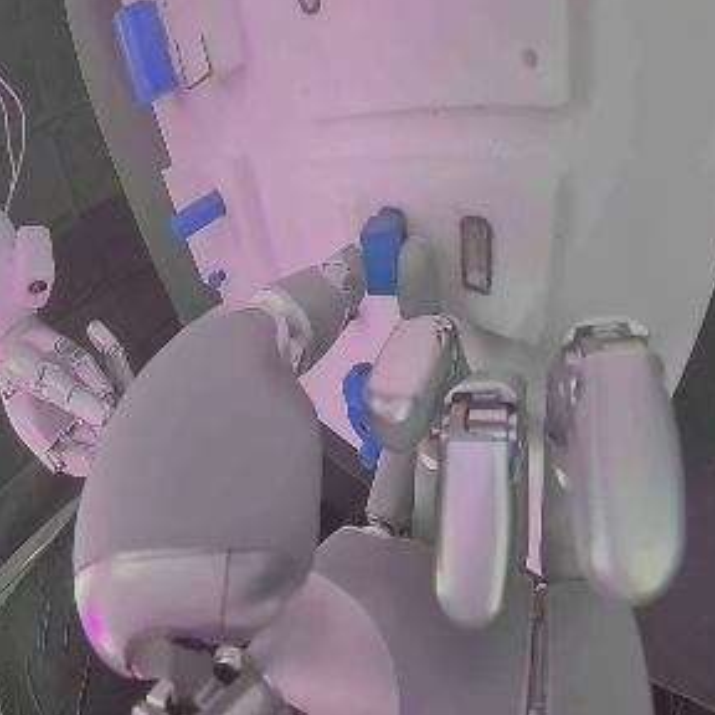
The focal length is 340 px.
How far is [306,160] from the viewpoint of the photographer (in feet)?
0.499

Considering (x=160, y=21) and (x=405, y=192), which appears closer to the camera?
(x=405, y=192)

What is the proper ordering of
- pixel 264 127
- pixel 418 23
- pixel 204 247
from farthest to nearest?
1. pixel 204 247
2. pixel 264 127
3. pixel 418 23

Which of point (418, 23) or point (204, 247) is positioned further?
point (204, 247)

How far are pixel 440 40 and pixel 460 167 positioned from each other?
1.27 inches

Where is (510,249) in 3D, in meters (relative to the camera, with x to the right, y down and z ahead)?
(0.049, -0.028, 0.101)

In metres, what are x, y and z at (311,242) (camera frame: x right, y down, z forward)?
(-0.025, -0.051, 0.182)

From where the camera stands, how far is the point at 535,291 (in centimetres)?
10.2

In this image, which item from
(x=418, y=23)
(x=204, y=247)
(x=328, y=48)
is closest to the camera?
(x=418, y=23)

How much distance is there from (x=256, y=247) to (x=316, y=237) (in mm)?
62

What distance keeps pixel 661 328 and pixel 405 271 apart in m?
0.087

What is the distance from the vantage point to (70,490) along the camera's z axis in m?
0.909

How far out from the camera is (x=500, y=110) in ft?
0.278

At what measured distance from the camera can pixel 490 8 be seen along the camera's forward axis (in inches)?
2.58

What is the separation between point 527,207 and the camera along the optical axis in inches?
3.54

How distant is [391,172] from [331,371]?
0.156m

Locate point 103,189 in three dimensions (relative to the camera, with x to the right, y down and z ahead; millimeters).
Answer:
(-767, -398, 802)

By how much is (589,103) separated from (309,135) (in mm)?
116

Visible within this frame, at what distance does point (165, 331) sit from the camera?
118.7 centimetres

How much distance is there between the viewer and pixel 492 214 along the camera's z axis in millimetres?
99

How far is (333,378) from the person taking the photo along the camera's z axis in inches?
10.31

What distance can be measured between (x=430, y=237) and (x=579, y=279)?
0.178 feet
